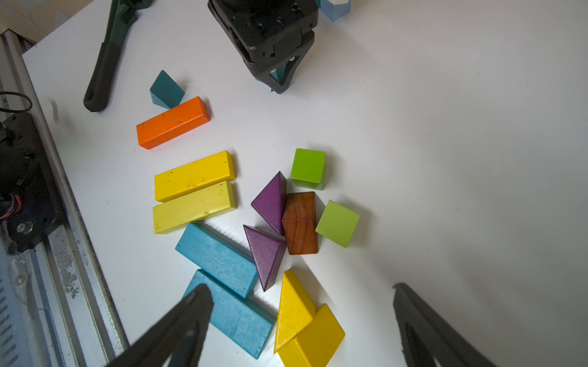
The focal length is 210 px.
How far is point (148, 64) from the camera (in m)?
0.303
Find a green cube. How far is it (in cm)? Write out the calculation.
Pixel: (337, 223)
Opposite edges: (321, 216), (354, 232)
Size in pixels = sqrt((354 - 321)^2 + (232 - 216)^2) = 37 px
Physical size ≈ 3.0 cm
Depth = focal length * physical size / size in pixels = 210 * 3.0 / 37 = 17.0 cm
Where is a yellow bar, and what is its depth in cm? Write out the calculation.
Pixel: (211, 200)
Opposite edges: (153, 220), (233, 193)
Size in pixels = sqrt((233 - 153)^2 + (220 - 193)^2) = 84 px
Physical size ≈ 9.3 cm
Depth = focal length * physical size / size in pixels = 210 * 9.3 / 84 = 23.3 cm
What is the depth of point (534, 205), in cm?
19.0
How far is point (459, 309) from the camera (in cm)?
17.8
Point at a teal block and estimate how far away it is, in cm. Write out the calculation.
Pixel: (211, 253)
Opposite edges: (183, 233), (254, 283)
Size in pixels = sqrt((254 - 183)^2 + (283 - 233)^2) = 87 px
Physical size ≈ 9.0 cm
Depth = focal length * physical size / size in pixels = 210 * 9.0 / 87 = 21.7 cm
